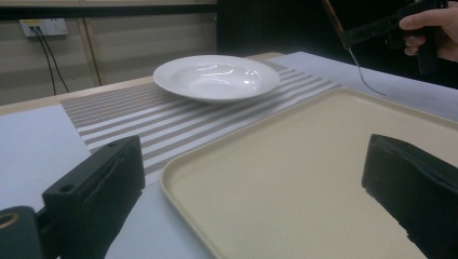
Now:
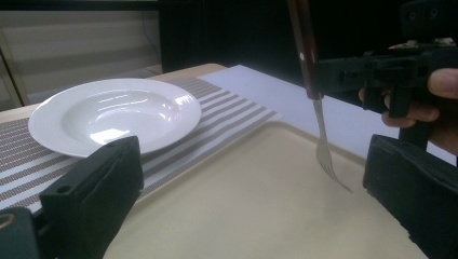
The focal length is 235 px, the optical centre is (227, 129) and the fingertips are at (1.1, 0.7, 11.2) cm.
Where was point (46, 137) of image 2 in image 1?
[169, 85]
